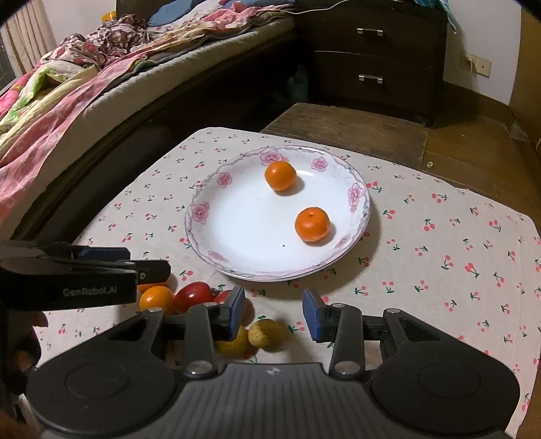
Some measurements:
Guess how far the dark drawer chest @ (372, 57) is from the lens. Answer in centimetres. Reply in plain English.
Its depth is about 70.6 cm.
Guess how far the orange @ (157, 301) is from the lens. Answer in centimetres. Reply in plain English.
Its depth is about 20.2 cm.
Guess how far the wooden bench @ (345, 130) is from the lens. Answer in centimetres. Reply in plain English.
Its depth is about 39.3 cm.
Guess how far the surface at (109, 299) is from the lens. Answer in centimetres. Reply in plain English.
Its depth is about 12.4 cm.
